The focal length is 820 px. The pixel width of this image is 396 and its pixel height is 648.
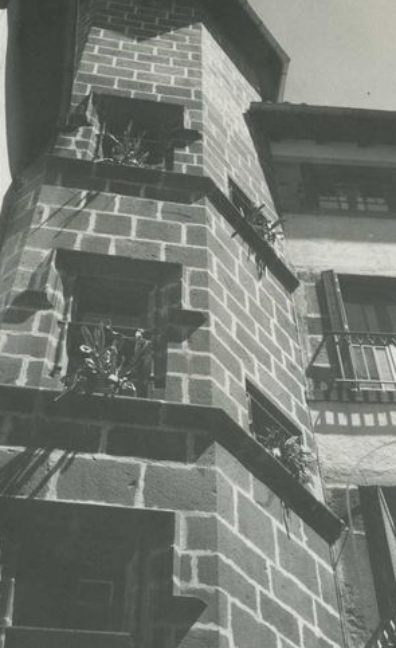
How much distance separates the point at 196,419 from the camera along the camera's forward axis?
5.47 metres

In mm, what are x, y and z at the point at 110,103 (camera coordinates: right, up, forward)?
(-1017, 2550, 9696)

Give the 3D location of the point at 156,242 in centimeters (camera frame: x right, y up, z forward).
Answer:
(-37, 73, 737)

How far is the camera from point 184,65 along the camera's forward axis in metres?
10.9

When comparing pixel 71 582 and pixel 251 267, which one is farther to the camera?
pixel 251 267

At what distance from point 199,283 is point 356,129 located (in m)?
6.08

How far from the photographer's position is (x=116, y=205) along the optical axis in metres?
7.74

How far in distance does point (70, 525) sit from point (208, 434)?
1.15 m

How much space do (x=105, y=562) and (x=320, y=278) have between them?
5.21 meters

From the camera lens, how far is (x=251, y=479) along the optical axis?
18.1ft

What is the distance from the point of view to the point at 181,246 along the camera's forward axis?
7.39 metres

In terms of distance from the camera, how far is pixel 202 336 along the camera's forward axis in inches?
251

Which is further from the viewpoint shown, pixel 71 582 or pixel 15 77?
pixel 15 77

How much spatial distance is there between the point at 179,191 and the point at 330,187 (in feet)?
12.3

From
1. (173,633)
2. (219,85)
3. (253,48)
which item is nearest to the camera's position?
(173,633)

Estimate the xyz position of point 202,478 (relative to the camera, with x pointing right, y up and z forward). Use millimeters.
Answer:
(26, -974, 5133)

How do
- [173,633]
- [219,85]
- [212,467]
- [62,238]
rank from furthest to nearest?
[219,85]
[62,238]
[212,467]
[173,633]

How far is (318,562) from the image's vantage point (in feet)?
18.5

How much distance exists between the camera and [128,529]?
15.8 feet

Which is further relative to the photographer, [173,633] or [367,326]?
[367,326]

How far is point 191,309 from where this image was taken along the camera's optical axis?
6606mm

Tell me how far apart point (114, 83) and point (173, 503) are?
6.51 metres

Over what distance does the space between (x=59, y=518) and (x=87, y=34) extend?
7.93 meters
